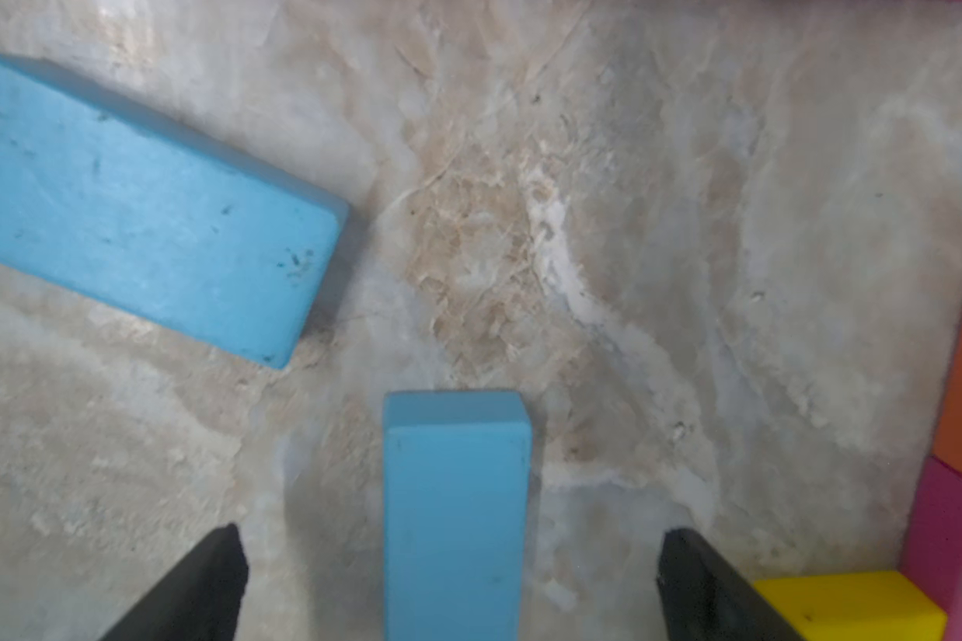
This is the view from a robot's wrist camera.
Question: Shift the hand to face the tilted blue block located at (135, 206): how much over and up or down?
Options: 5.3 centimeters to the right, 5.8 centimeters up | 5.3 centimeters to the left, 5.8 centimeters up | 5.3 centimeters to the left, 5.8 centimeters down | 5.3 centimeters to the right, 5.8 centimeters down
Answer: 5.3 centimeters to the left, 5.8 centimeters up

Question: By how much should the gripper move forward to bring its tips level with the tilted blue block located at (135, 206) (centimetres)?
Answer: 1.5 centimeters

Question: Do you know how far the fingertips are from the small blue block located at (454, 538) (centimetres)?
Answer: 1.1 centimeters

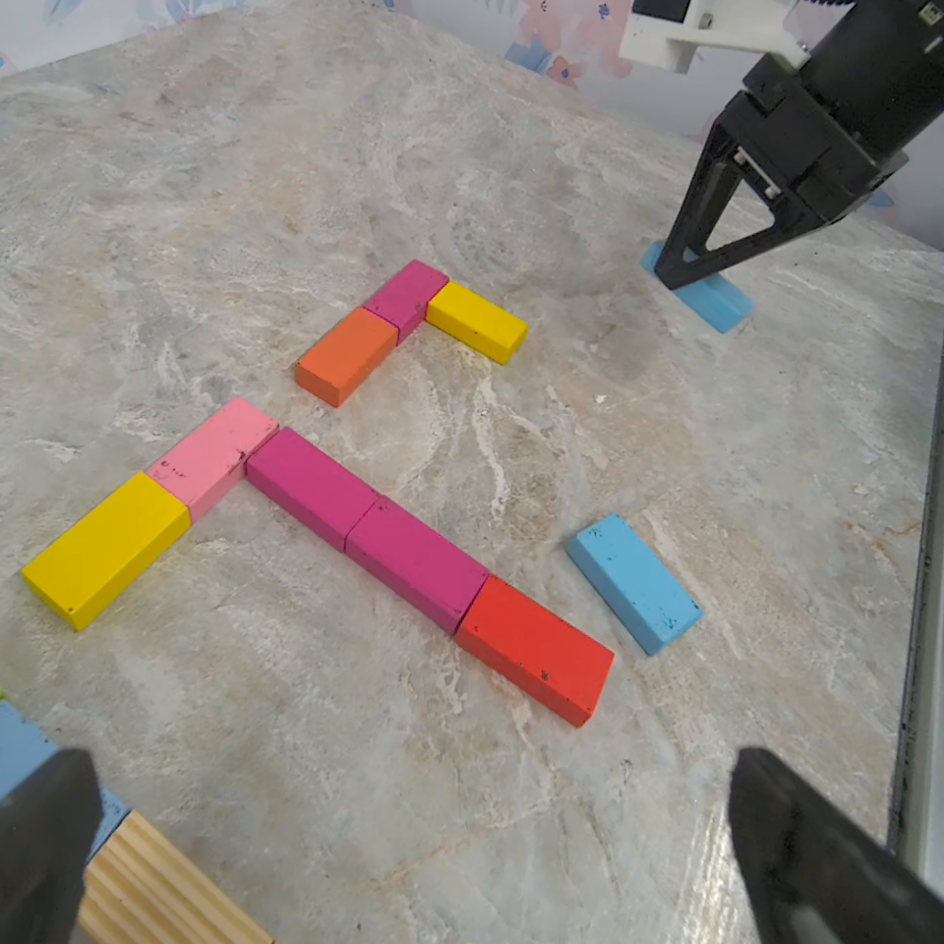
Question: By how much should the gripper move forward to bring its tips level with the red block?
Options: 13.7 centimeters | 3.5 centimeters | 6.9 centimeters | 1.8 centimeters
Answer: 13.7 centimeters

